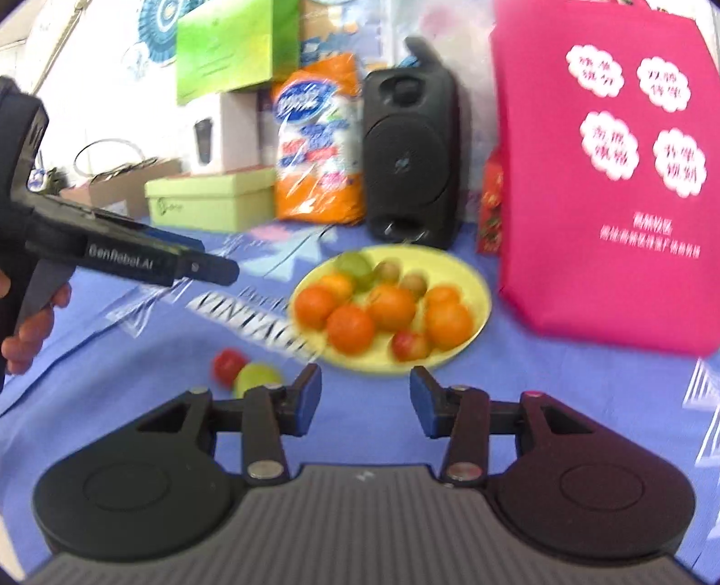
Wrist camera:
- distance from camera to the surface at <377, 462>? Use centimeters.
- 18.3 cm
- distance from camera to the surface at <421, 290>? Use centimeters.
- 31.5 cm
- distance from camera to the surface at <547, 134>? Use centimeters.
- 24.7 cm
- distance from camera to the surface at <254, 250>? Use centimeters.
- 44.4 cm
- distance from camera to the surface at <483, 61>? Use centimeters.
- 36.8 cm
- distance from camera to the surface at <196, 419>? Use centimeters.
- 7.0 cm
